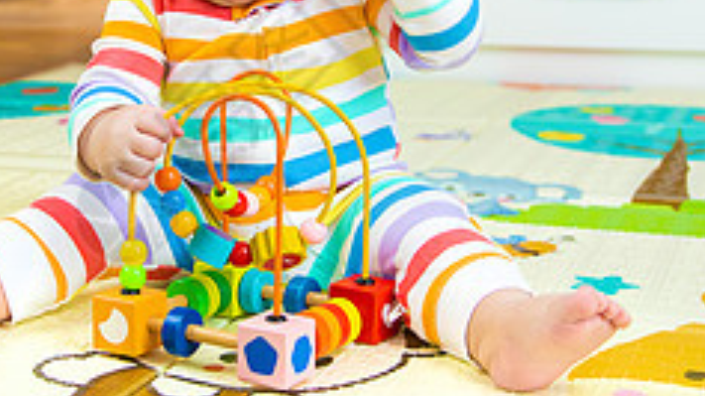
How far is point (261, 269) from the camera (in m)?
0.906
